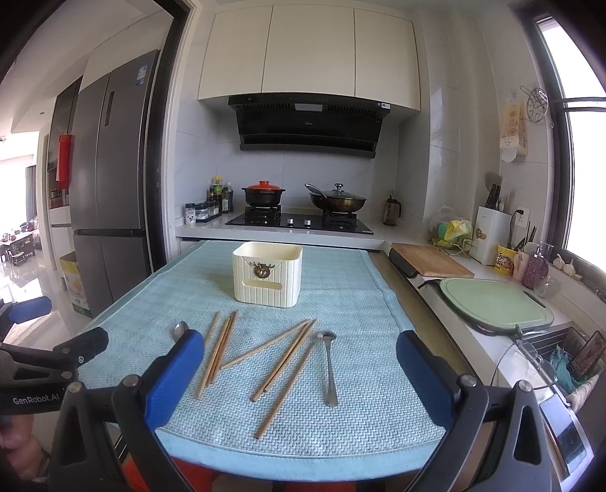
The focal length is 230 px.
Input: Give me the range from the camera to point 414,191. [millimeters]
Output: The distance from the camera to point 414,191 is 1167 mm.
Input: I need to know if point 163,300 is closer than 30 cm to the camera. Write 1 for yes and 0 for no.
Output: 0
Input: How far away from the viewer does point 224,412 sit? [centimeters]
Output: Measured from the camera, point 224,412 is 27.3 cm away.
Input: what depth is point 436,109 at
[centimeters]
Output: The camera is separated from point 436,109 by 86.1 cm.
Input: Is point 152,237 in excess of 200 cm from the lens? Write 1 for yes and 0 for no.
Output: 0
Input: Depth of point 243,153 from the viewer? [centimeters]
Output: From where the picture was taken, point 243,153 is about 147.7 cm away.
